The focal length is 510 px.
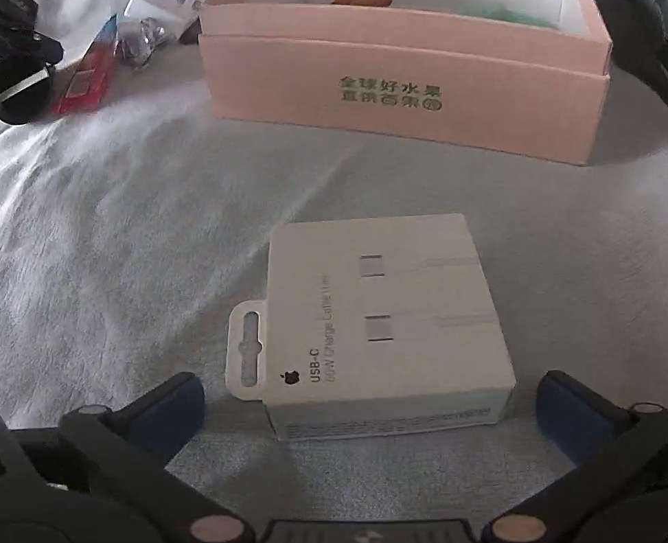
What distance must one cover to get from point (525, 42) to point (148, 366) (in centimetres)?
19.5

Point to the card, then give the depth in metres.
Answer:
(90,70), 0.312 metres

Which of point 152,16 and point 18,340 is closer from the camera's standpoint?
point 18,340

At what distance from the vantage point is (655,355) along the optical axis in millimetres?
147

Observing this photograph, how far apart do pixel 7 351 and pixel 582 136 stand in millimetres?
264

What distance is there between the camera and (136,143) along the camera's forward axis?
0.856ft

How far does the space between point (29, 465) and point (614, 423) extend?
0.103 metres

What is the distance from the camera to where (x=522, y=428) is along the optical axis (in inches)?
5.49

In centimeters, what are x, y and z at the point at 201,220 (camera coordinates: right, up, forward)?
(-5.7, 2.2, 21.4)

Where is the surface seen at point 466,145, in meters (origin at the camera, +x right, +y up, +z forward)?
(0.063, 0.061, 0.235)

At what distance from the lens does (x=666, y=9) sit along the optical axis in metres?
0.270

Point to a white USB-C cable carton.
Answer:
[382, 324]

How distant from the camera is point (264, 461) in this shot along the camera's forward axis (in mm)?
140

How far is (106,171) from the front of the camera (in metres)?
0.246

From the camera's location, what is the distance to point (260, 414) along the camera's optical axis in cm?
15.1

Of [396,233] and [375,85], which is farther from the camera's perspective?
[375,85]

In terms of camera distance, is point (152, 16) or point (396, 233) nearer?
point (396, 233)

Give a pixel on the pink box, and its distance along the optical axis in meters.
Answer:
(403, 97), 0.228 meters

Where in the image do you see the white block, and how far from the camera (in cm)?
[163,1], 33.1 cm

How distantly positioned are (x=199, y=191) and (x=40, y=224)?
0.276 ft

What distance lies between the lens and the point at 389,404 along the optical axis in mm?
129
